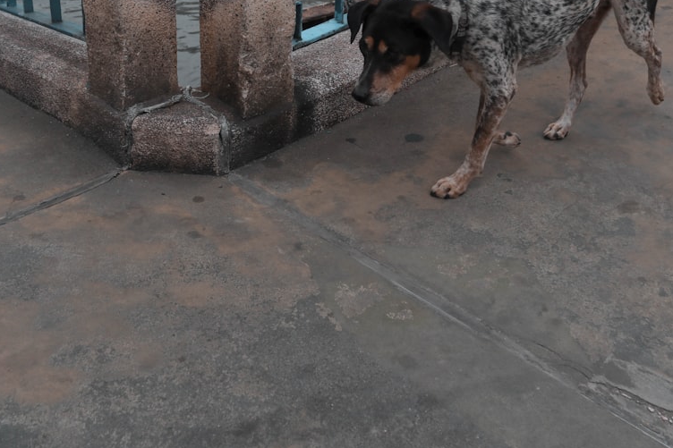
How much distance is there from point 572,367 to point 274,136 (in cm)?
194

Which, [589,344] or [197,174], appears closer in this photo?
[589,344]

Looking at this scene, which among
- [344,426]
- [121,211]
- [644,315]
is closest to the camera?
[344,426]

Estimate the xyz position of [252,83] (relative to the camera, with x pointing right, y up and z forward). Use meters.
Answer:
(-0.40, 0.67, 3.81)

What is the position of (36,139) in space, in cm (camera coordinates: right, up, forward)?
(-152, 43, 404)

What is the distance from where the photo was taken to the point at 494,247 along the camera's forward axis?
3.32 meters

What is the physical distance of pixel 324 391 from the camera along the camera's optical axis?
253cm

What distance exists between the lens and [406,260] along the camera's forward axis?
10.5 feet

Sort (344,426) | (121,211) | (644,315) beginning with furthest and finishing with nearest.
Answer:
(121,211) > (644,315) > (344,426)

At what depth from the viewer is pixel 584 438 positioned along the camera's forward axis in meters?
2.38

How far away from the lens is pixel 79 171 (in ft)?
12.4

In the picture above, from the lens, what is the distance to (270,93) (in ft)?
12.9

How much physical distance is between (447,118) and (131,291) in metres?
2.18

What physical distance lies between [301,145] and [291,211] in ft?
2.26

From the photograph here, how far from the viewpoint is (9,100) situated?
14.5 feet

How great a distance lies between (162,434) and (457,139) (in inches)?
95.8

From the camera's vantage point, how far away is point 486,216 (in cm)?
355

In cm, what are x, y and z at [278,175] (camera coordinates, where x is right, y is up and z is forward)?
(-28, 23, 383)

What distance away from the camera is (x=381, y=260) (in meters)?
3.21

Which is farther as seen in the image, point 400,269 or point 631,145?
point 631,145

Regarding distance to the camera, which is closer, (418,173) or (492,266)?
(492,266)

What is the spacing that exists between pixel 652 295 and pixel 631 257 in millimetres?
258

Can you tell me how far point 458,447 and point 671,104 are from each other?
3029mm
